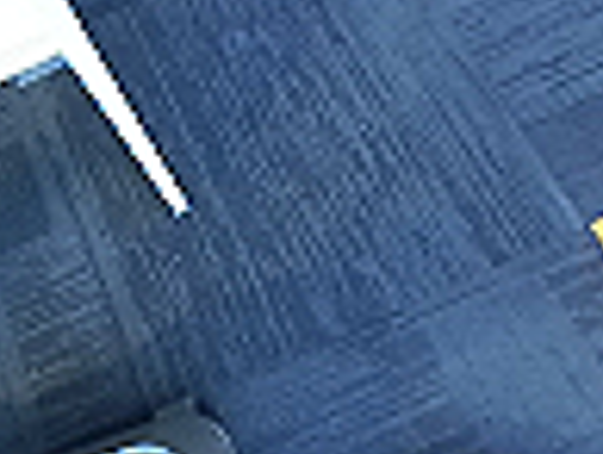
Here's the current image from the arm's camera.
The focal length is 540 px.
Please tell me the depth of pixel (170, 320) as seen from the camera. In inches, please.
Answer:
29 inches
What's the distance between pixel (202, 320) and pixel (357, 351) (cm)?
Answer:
21 centimetres
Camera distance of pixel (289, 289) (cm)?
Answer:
76 centimetres
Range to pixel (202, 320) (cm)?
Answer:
74 centimetres
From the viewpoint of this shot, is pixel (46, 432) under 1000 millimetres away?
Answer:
Yes
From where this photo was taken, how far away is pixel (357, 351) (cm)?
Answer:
73 centimetres
